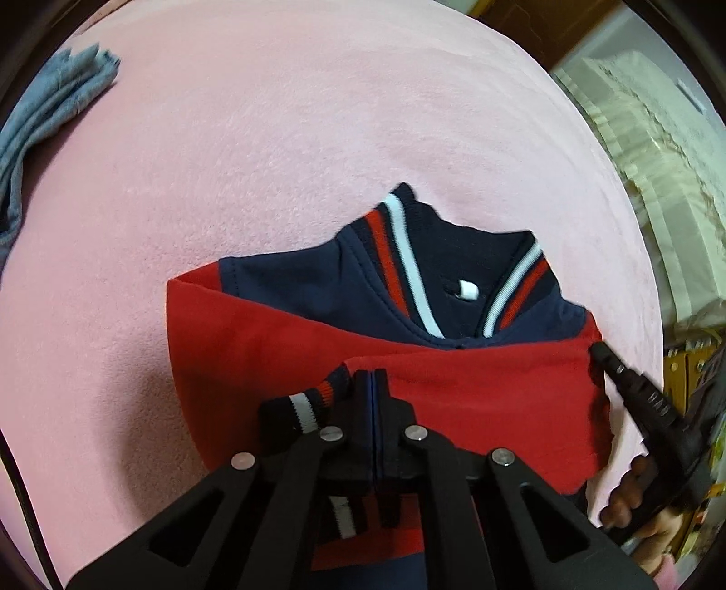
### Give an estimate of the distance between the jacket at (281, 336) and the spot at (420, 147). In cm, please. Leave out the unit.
15.5

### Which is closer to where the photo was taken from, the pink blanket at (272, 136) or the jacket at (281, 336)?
jacket

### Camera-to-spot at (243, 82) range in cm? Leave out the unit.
14.0

